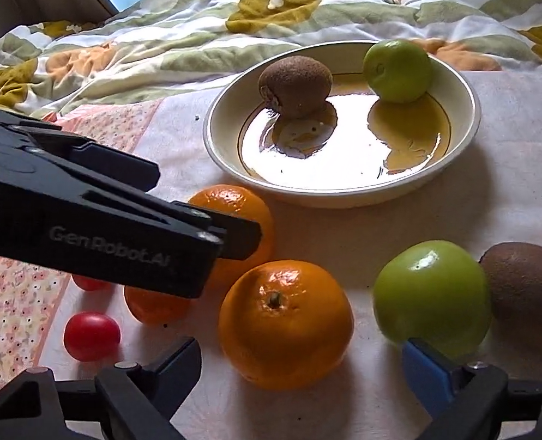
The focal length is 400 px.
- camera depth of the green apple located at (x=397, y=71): 286 millimetres.
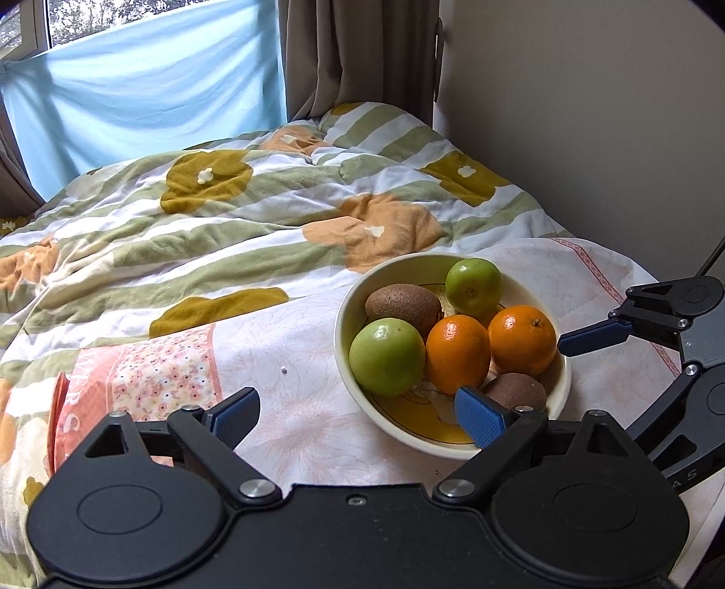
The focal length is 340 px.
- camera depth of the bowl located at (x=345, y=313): 272 millimetres.
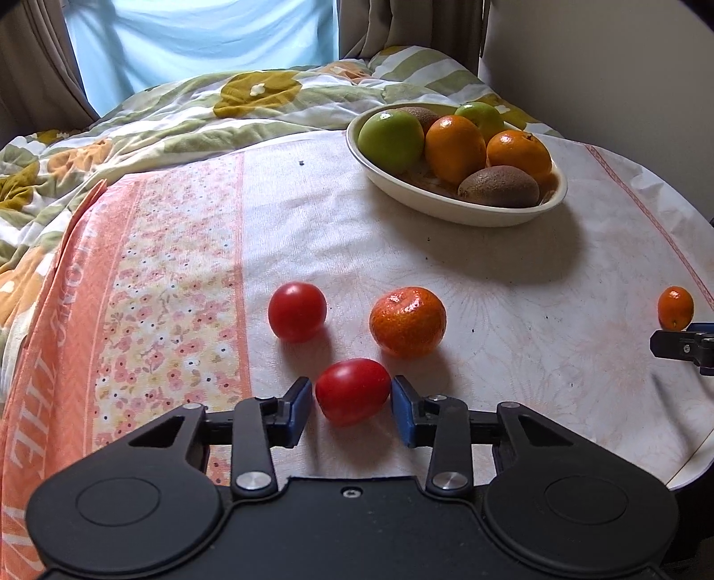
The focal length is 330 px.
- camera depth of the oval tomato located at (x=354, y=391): 142 millimetres.
